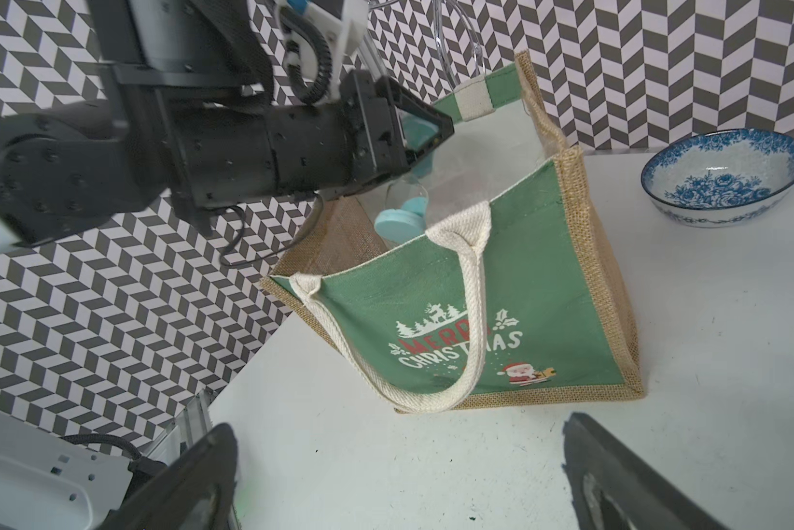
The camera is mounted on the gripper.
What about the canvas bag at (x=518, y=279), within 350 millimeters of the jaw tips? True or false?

true

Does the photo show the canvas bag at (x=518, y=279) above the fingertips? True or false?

true

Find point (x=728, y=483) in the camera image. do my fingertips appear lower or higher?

higher

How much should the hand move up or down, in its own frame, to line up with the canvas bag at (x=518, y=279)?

23 millimeters down

